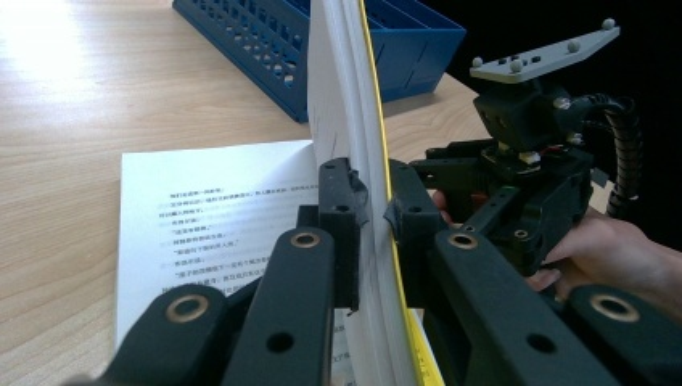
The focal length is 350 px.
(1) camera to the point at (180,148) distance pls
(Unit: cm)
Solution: About 26.1 centimetres from the camera.
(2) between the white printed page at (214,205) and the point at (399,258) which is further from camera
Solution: That's the white printed page at (214,205).
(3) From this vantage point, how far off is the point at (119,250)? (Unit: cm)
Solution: 19.2 centimetres or so.
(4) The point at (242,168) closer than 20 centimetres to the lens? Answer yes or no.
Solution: No.
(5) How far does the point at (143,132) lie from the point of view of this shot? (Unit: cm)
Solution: Depth: 26.1 centimetres.
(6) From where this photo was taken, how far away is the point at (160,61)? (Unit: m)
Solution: The depth is 0.334 metres.
